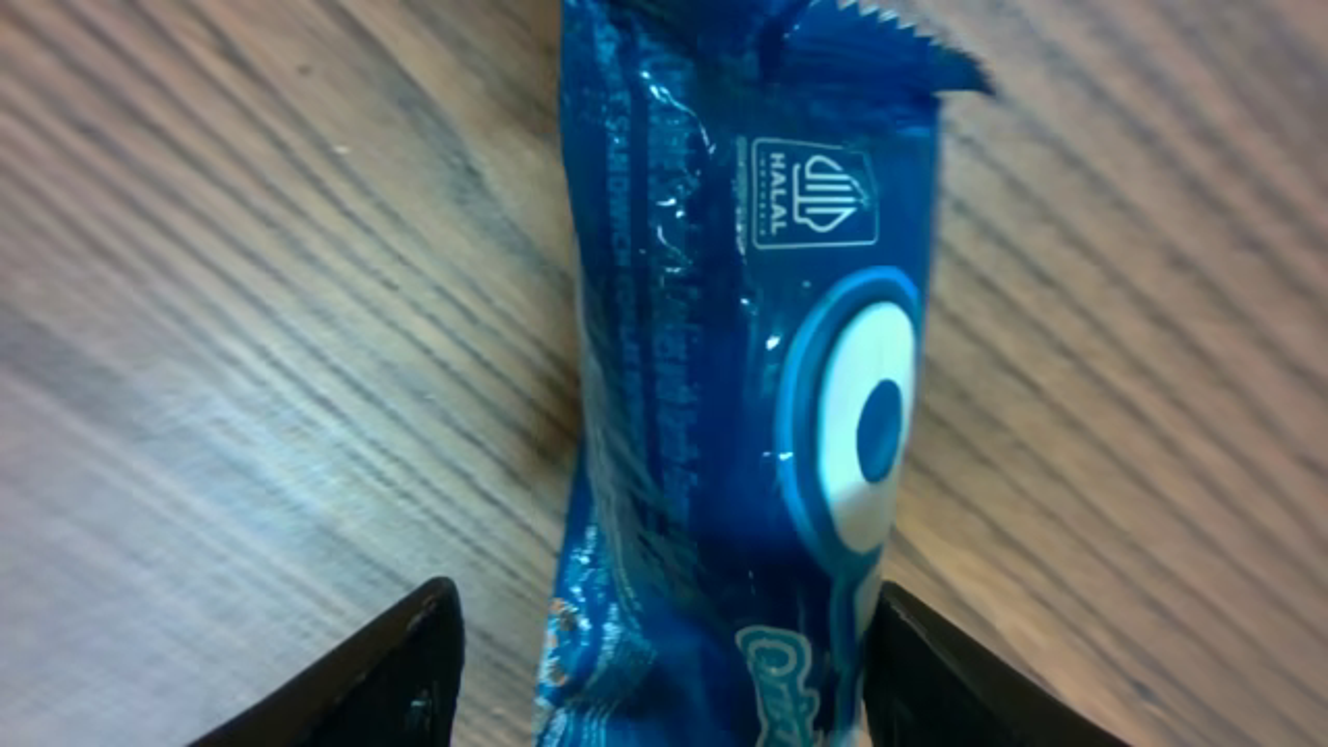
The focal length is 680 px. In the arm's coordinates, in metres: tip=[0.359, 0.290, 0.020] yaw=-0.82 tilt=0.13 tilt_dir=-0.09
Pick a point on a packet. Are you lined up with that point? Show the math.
Packet: pixel (754, 106)
Where the gripper would land: (643, 520)
Offset right in the picture: about 0.008 m
Offset up in the picture: about 0.067 m
Picture right, in the arm's axes = (cos(yaw), sin(yaw)) = (cos(-0.82), sin(-0.82)) = (0.682, -0.731)
Picture up, in the arm's axes = (-sin(yaw), cos(yaw)) = (0.731, 0.682)
Move = offset right * picture right + offset up * picture up = 0.008 * (0.682, -0.731) + 0.067 * (0.731, 0.682) = (0.054, 0.040) m
New position = tip + move = (0.359, 0.290) + (0.054, 0.040) = (0.413, 0.330) m
Distance to move = sqrt(0.054^2 + 0.040^2) = 0.067 m
Lined up (within 0.02 m)? 0.067 >= 0.02, so no
